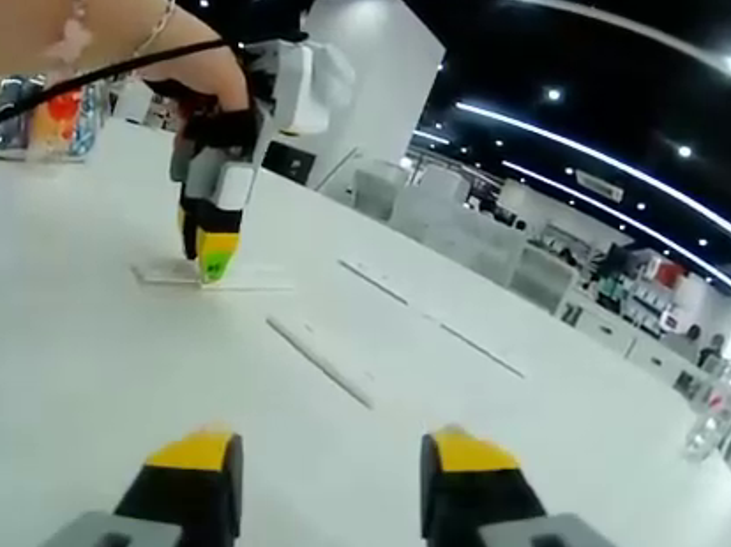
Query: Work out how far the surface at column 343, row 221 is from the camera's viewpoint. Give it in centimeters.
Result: Close to 94.1 cm.
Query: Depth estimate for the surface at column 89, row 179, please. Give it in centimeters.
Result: Looks like 40.3 cm.
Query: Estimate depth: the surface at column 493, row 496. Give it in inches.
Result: Around 2.9 in.
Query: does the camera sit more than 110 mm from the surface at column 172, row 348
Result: Yes
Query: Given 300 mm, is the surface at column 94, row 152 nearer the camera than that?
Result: No
